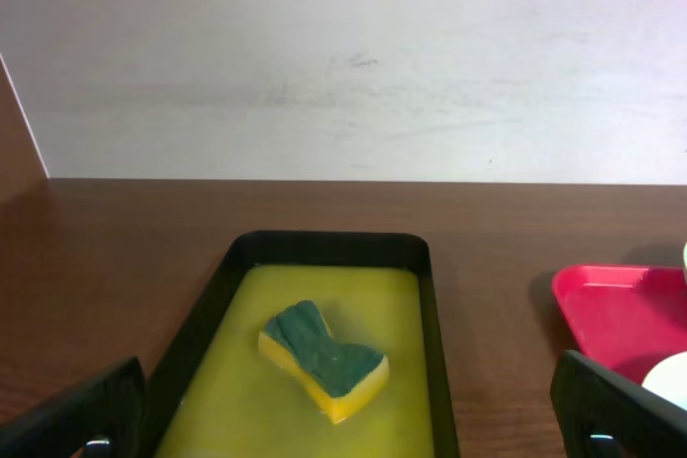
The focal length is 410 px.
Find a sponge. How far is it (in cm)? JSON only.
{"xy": [339, 369], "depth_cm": 27.7}
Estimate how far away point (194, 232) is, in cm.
50.5
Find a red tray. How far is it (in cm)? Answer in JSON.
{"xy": [638, 319], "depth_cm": 35.1}
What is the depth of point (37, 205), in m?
0.585
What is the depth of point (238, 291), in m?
0.392
